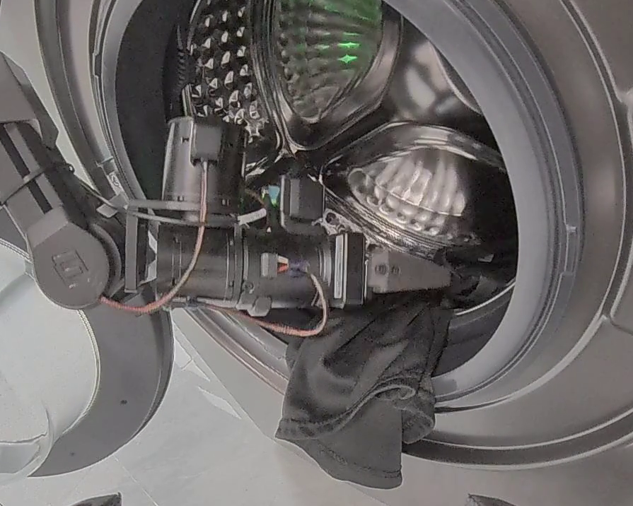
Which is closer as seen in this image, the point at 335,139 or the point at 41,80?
the point at 41,80

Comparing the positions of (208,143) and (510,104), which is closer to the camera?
(510,104)

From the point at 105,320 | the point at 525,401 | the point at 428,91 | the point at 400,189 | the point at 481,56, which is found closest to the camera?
the point at 481,56

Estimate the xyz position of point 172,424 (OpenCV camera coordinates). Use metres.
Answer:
(-0.322, 0.380, 0.726)

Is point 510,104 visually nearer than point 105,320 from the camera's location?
Yes

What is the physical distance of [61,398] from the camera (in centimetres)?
32.9

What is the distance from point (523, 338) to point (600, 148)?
3.43 inches

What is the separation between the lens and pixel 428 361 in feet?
0.749

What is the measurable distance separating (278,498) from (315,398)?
0.390 meters

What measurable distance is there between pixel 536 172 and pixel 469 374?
0.395 ft

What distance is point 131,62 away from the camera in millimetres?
207

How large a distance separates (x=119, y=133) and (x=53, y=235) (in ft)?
0.344

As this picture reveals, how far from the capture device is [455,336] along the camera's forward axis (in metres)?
0.258

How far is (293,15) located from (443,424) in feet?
1.582

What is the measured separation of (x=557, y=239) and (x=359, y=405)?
0.164 metres

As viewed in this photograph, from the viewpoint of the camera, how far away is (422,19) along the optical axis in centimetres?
10.1

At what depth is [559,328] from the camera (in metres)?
0.137

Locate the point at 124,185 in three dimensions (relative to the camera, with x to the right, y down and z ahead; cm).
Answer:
(-17.1, -6.5, 30.7)

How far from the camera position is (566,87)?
92 millimetres

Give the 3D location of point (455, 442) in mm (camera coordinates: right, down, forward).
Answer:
(106, 136, 240)

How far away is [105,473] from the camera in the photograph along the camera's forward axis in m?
0.657

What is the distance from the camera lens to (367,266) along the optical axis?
0.234 meters

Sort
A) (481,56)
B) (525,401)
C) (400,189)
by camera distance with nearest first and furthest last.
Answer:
1. (481,56)
2. (525,401)
3. (400,189)
